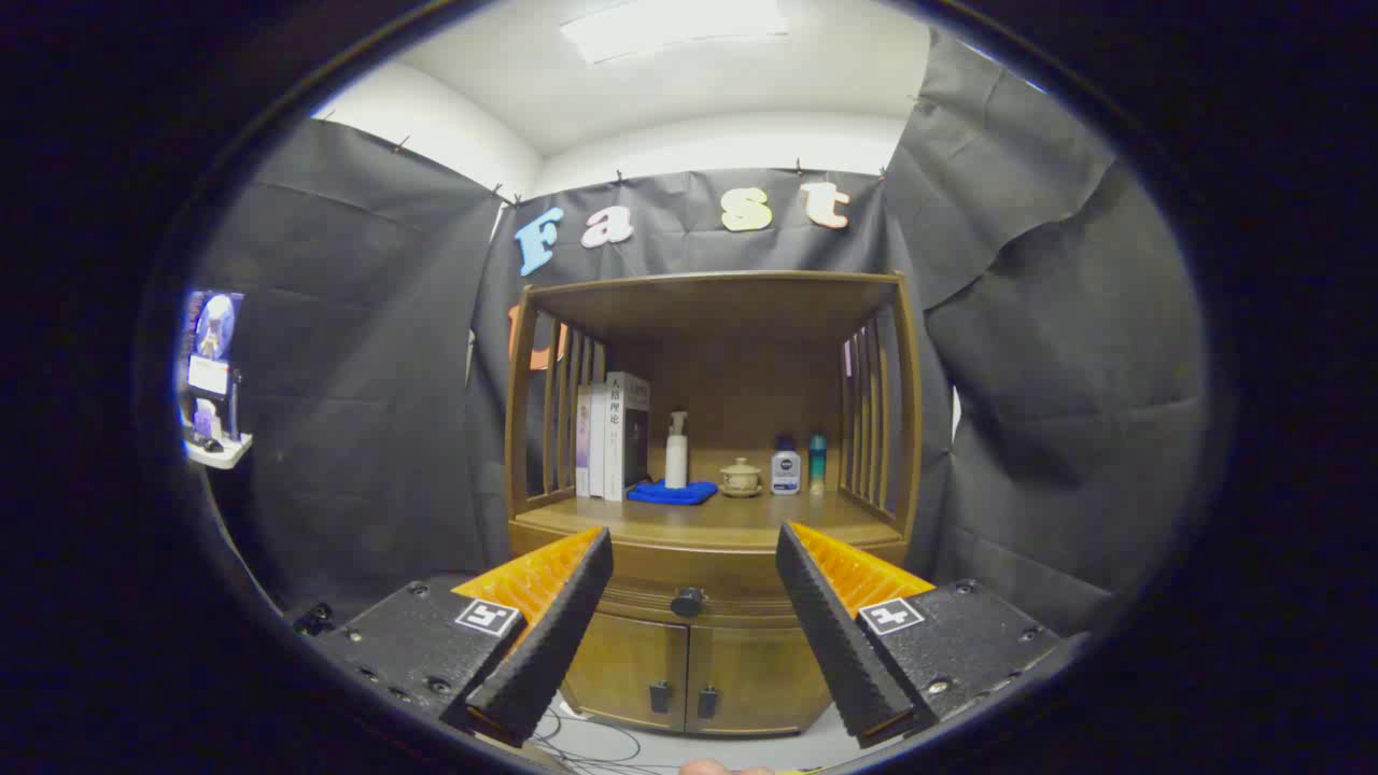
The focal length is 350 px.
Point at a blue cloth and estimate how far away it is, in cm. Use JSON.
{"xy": [652, 493], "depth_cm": 60.0}
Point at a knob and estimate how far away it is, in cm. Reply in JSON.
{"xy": [686, 604], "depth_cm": 31.7}
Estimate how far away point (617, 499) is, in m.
0.593
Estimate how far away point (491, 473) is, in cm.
119.9
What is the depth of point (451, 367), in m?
1.081
